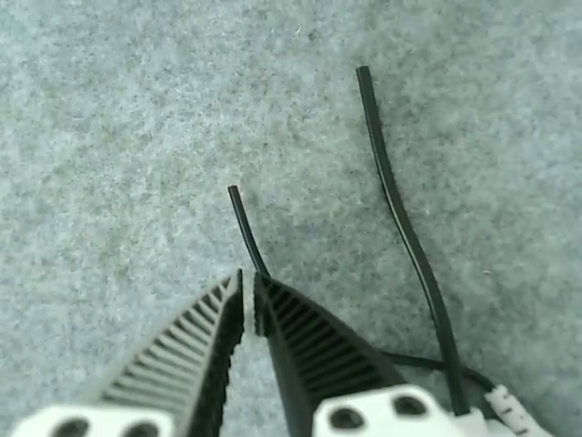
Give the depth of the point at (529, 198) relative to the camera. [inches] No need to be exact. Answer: about 6 in
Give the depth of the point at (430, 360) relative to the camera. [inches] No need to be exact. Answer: about 5 in
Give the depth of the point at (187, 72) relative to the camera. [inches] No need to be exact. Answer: about 6 in
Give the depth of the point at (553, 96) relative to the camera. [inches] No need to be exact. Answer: about 6 in
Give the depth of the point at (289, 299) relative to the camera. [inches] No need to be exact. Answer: about 4 in
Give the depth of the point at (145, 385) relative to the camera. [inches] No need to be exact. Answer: about 3 in
